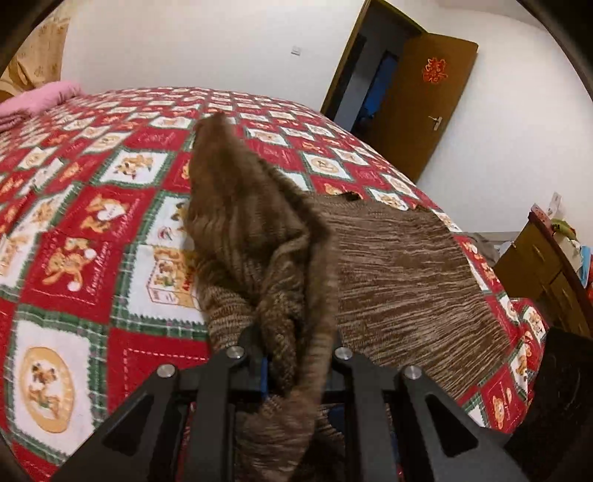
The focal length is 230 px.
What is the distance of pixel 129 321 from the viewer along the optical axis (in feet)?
0.344

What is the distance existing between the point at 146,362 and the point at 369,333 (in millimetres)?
133

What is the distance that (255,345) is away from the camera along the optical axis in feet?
0.275

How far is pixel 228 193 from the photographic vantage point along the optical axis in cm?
12.7

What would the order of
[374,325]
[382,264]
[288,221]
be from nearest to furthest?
[288,221] → [374,325] → [382,264]

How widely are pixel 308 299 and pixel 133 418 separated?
8.6cm

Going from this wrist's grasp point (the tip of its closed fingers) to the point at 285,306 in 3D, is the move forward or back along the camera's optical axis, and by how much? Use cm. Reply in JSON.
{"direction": "back", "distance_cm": 3.4}

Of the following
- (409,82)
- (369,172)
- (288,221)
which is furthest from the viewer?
(409,82)

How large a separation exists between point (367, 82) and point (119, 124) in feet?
14.021

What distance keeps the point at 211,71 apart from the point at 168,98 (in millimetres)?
1282

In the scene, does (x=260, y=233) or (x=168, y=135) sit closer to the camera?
(x=260, y=233)

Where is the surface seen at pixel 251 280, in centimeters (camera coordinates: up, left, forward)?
(-1.4, 1.9, 11.5)

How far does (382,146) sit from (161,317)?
8.863 feet

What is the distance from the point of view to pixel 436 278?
20.3cm

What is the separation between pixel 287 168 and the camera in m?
0.314

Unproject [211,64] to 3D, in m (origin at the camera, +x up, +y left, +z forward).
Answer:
(1.539, 0.632, 1.298)

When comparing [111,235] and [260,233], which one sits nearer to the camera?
[260,233]

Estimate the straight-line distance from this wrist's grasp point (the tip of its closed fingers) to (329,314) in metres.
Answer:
0.042

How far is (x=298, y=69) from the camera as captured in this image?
5.080 ft

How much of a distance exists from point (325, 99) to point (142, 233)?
2294 millimetres

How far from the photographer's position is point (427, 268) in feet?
0.689

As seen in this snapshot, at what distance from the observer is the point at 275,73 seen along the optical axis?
1529 mm

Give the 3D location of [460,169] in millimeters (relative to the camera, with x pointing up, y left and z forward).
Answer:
(731, -1498, 1468)

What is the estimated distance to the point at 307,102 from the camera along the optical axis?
1821mm

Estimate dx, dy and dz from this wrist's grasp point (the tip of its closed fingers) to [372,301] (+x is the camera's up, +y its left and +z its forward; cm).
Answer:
(0.1, -5.8, 1.5)

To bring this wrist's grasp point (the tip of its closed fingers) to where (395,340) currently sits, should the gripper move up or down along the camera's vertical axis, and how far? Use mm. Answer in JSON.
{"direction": "down", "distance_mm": 25}

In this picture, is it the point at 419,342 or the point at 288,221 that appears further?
the point at 419,342
